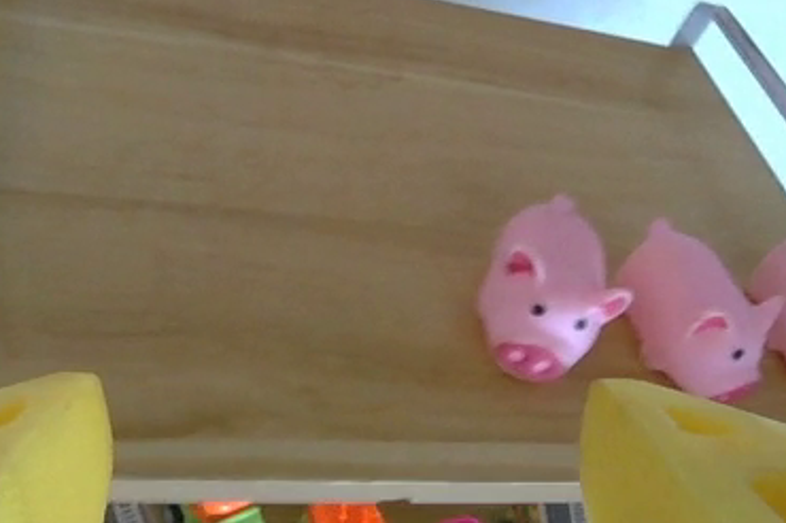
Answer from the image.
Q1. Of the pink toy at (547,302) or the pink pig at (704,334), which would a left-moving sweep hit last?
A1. The pink toy

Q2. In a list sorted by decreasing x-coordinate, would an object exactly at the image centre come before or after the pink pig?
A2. After

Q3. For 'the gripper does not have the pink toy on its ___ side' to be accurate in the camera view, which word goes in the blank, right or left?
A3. Left

